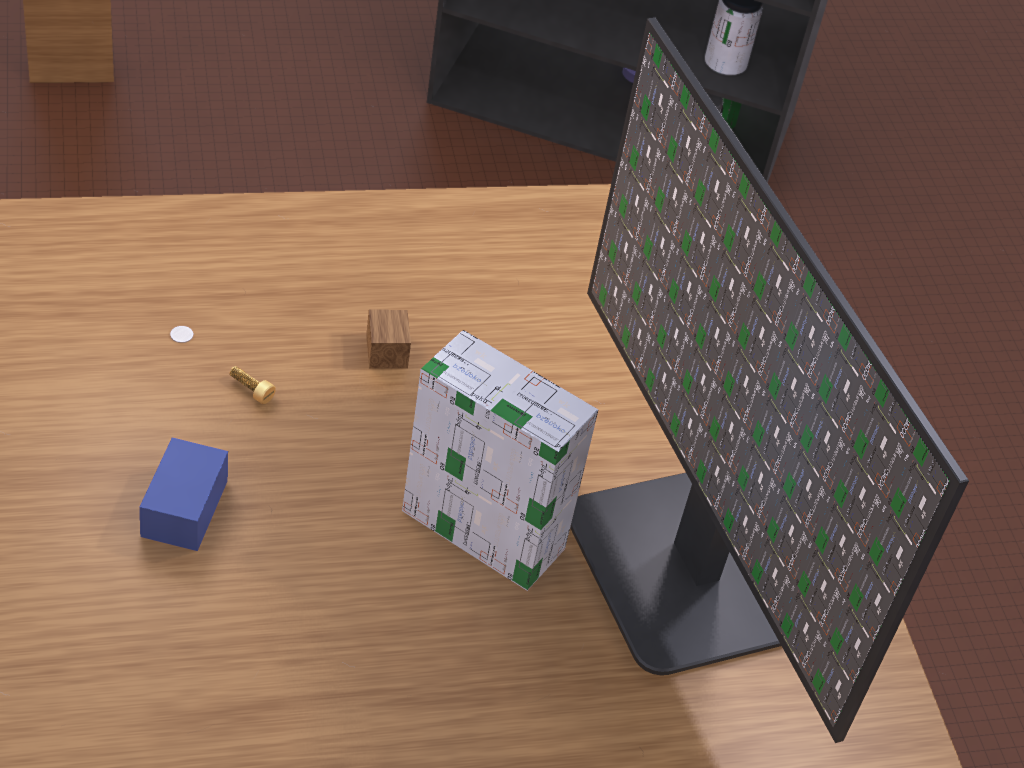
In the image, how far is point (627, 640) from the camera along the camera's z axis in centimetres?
170.6

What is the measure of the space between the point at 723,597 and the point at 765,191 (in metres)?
0.462

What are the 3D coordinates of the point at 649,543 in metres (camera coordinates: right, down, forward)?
(0.136, 0.158, 1.787)

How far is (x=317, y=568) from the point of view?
1.727m

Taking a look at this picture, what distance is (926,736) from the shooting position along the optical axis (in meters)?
1.684

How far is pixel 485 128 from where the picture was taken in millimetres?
3389

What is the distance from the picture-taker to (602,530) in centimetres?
179.0

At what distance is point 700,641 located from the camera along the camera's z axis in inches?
67.44

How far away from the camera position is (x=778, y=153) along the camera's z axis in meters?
3.450

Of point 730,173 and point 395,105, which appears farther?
point 395,105

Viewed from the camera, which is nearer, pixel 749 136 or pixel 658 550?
pixel 658 550

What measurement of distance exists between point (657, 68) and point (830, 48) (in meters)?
2.200

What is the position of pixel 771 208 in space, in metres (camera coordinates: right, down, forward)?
(0.210, -0.142, 1.462)

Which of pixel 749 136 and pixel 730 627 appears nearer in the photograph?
pixel 730 627

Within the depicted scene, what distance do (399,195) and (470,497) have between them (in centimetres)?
52.7

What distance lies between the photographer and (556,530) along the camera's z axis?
1718mm

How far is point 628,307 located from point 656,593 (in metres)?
0.279
